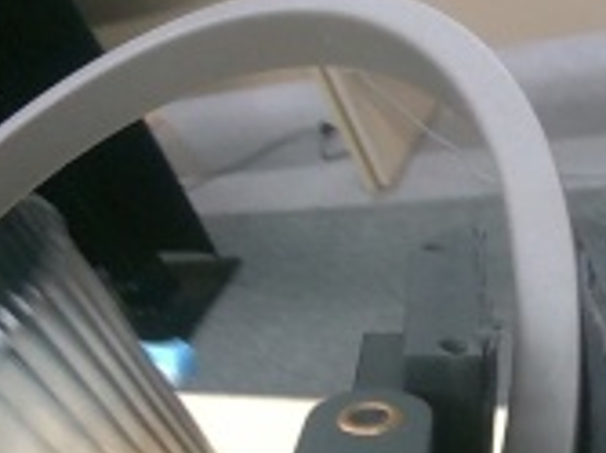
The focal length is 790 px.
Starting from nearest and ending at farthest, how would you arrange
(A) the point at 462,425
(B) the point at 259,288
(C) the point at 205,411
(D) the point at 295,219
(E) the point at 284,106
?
(A) the point at 462,425
(C) the point at 205,411
(B) the point at 259,288
(D) the point at 295,219
(E) the point at 284,106

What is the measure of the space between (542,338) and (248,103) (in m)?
2.701

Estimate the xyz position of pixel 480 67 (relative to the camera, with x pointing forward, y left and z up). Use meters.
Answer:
(0.130, -0.030, 0.027)

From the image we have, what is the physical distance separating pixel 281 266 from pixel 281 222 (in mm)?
188

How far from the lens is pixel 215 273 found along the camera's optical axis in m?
1.946

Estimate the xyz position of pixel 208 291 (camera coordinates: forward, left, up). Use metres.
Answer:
(1.916, 0.210, -0.153)

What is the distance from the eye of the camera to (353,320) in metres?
1.611

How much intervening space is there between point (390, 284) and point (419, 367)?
158.6 centimetres

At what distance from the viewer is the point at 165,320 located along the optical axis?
187.2 centimetres

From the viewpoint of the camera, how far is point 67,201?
5.743 feet

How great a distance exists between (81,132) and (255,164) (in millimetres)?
2163

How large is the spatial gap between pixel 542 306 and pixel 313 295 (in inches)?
65.12

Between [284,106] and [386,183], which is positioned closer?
[386,183]

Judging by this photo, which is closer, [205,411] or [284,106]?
[205,411]

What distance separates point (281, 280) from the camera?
1.837 m

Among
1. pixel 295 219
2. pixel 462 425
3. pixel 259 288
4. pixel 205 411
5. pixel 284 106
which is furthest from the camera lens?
pixel 284 106

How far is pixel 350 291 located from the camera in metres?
1.693

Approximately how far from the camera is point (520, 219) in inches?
3.69

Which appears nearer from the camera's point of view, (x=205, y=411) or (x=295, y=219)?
(x=205, y=411)

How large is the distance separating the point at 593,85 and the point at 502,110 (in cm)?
198.7

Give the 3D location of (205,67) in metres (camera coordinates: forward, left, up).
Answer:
(0.189, 0.022, 0.037)

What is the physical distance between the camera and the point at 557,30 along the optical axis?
1511mm

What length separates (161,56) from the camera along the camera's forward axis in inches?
7.45
